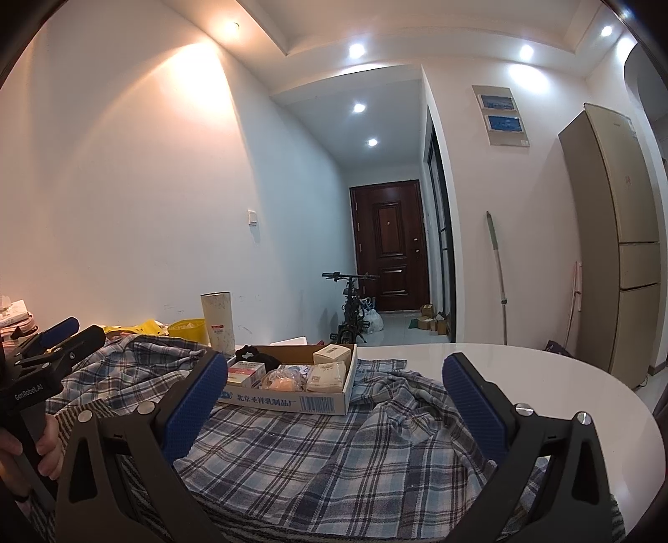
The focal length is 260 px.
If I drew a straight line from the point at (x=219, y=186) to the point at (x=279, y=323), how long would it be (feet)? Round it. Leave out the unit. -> 3
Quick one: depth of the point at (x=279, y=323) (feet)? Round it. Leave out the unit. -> 6
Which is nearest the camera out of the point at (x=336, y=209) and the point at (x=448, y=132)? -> point at (x=448, y=132)
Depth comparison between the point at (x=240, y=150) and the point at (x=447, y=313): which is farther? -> point at (x=447, y=313)
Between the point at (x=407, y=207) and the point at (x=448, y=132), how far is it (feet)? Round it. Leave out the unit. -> 9
